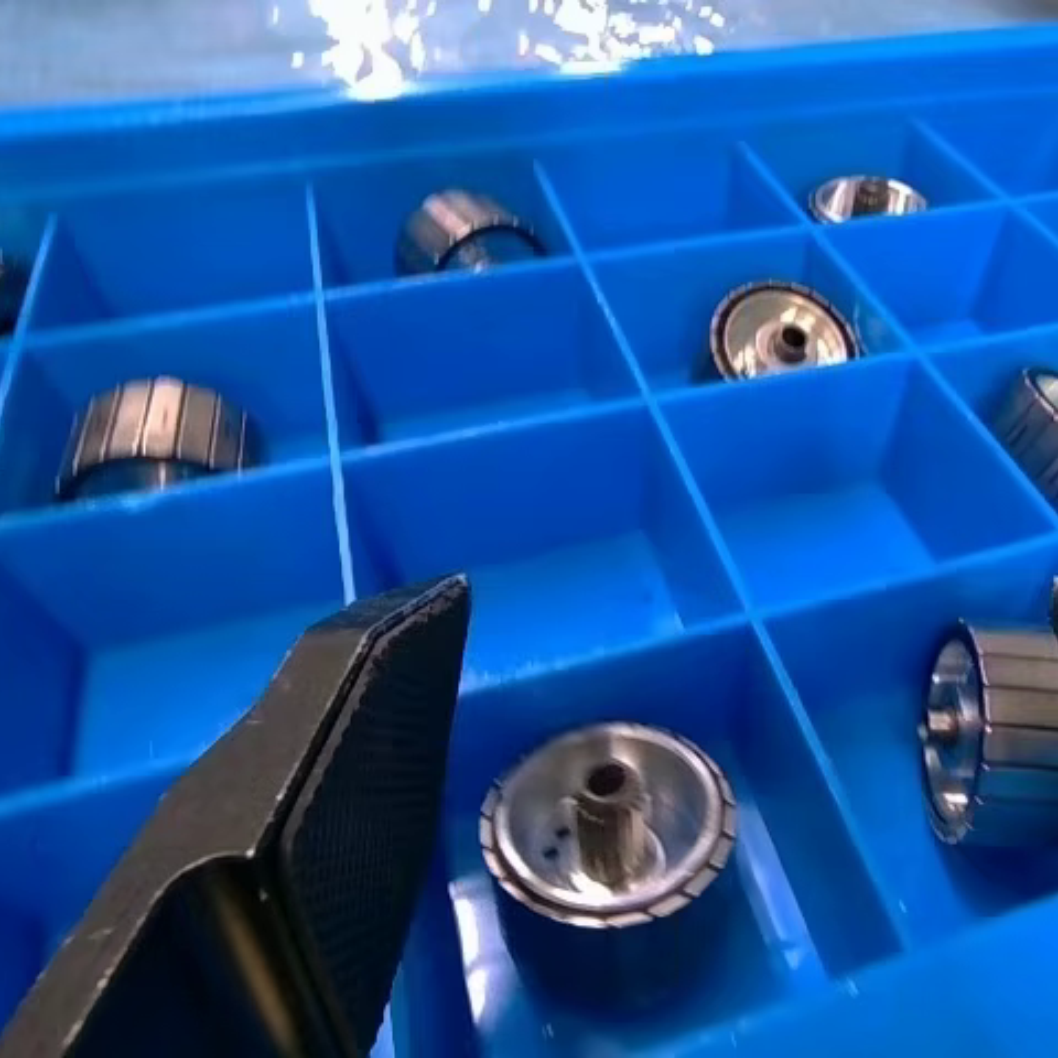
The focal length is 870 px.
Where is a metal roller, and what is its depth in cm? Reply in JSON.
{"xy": [1010, 781], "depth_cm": 11.9}
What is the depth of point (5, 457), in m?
0.145
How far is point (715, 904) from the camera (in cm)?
11.8
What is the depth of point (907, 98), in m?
0.233
